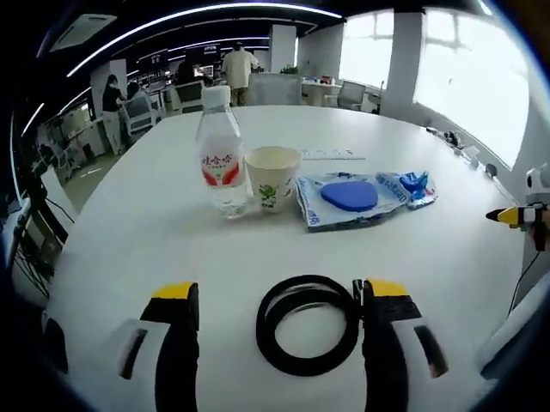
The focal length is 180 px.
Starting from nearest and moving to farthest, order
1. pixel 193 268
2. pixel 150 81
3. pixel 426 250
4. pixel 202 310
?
pixel 202 310
pixel 193 268
pixel 426 250
pixel 150 81

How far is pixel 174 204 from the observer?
271 millimetres

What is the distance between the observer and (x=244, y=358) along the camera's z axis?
0.401 ft

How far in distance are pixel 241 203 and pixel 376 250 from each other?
20.0 centimetres

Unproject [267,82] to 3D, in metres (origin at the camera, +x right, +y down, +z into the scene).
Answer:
(-0.109, -1.007, 1.259)

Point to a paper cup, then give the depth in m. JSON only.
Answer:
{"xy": [272, 178], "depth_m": 0.218}

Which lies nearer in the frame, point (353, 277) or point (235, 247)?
point (353, 277)

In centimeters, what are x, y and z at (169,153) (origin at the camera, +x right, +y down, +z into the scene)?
(-30.6, -14.0, 41.7)

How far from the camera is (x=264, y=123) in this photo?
590 mm

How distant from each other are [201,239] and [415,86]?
3.024 m

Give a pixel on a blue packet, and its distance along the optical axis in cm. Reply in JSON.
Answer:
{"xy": [414, 185], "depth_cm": 31.4}

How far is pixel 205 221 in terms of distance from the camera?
0.248 meters

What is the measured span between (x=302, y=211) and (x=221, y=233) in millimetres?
117

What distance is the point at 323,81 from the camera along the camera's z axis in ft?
9.412

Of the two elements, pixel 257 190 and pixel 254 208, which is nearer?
pixel 257 190

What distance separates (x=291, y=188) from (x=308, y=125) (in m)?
0.426

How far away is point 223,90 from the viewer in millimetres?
152

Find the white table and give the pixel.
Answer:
(120,232)

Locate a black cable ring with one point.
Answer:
(305, 324)

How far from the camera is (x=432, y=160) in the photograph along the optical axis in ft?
1.663

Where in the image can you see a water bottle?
(216,154)

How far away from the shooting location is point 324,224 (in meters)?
0.242
